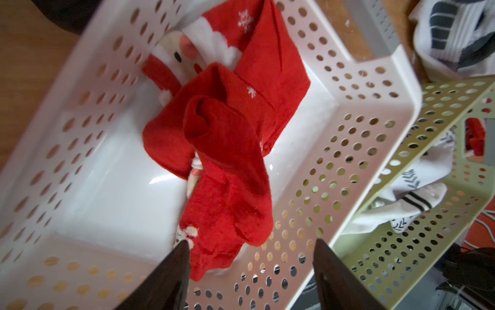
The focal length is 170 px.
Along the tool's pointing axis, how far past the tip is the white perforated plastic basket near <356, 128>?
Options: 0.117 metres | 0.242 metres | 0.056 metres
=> 0.117 metres
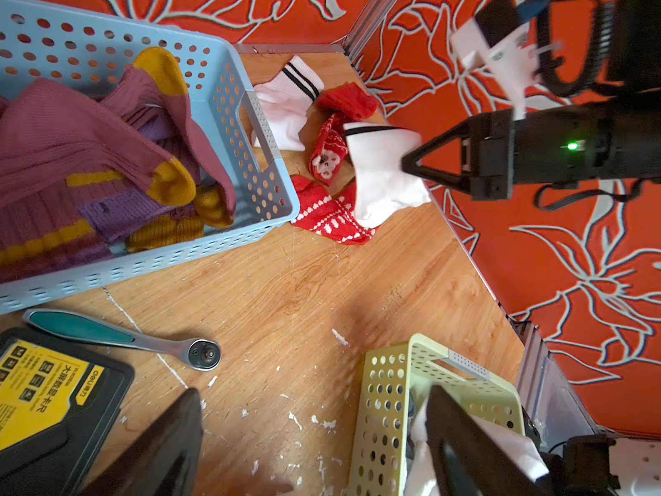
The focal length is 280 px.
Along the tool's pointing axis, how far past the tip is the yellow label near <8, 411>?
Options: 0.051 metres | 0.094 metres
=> 0.051 metres
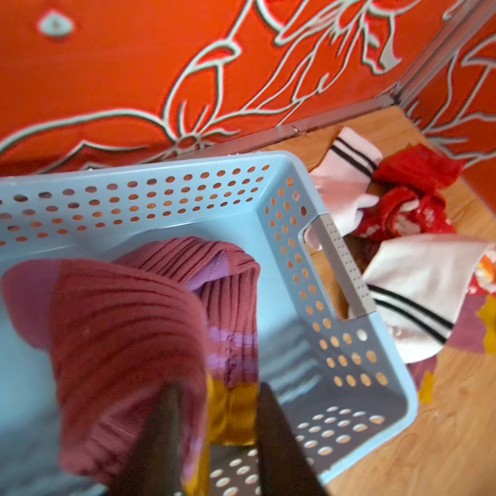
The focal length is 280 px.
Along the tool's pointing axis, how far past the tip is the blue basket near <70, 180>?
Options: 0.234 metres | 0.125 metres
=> 0.125 metres
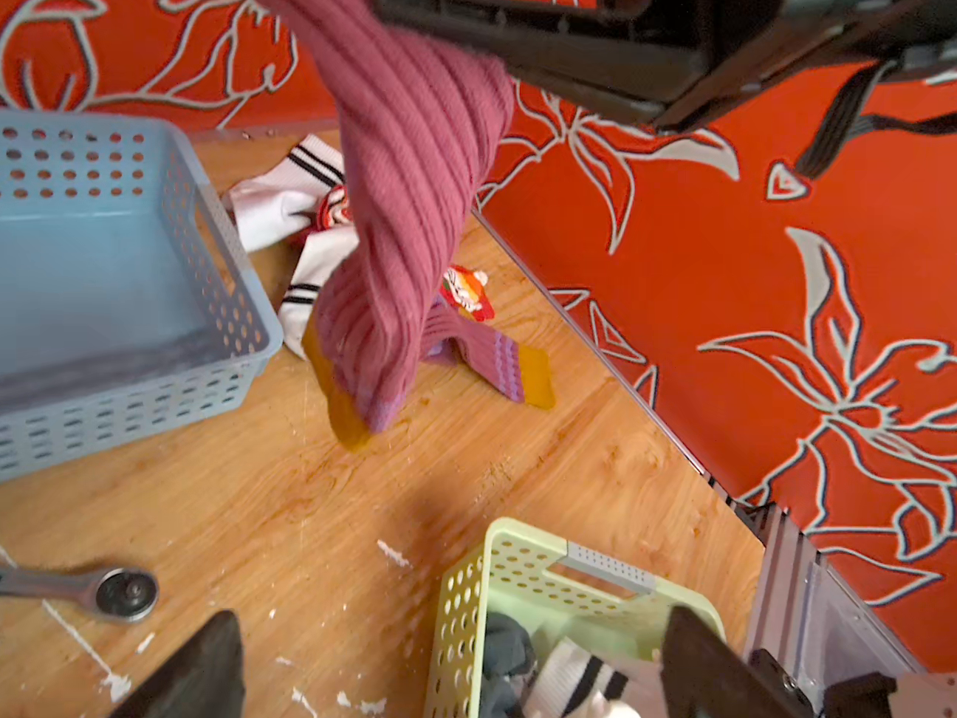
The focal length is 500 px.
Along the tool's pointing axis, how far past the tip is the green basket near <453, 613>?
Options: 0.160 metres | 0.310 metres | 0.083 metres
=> 0.160 metres
